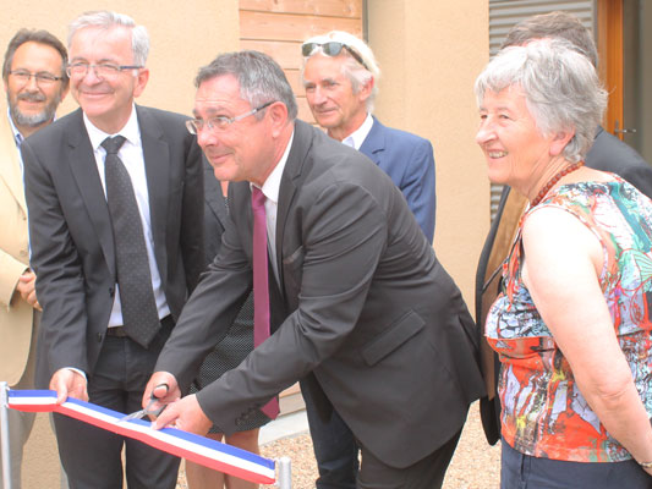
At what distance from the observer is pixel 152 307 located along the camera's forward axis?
2988mm

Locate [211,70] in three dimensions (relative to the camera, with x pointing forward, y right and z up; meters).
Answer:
(2.45, -0.31, 0.47)

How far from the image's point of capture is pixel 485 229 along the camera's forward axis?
23.2 feet

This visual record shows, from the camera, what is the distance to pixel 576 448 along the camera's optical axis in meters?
2.09

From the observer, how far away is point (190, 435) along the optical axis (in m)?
2.17

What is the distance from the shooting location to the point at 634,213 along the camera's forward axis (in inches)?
81.6

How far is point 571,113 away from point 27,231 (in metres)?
2.33

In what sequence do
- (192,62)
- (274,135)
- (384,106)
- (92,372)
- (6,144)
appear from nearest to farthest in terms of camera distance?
(274,135) → (92,372) → (6,144) → (192,62) → (384,106)

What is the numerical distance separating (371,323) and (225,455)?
0.71 meters

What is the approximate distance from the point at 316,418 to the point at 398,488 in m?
1.13

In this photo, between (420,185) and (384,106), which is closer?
(420,185)

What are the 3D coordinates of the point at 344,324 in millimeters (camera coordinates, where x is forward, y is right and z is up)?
(2386, 48, -210)

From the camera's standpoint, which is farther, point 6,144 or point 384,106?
point 384,106

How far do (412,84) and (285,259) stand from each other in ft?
13.5

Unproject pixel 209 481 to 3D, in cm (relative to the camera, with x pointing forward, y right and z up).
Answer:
(384, -49, -101)

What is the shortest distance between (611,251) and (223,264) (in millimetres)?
1280

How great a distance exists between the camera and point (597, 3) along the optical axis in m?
9.53

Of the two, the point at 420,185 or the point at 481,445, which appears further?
the point at 481,445

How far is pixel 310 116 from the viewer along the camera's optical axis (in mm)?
5748

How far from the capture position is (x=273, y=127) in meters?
2.48

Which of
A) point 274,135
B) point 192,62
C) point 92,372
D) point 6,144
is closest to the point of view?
point 274,135

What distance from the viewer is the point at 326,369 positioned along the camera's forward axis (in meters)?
2.66

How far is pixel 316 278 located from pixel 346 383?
393 mm
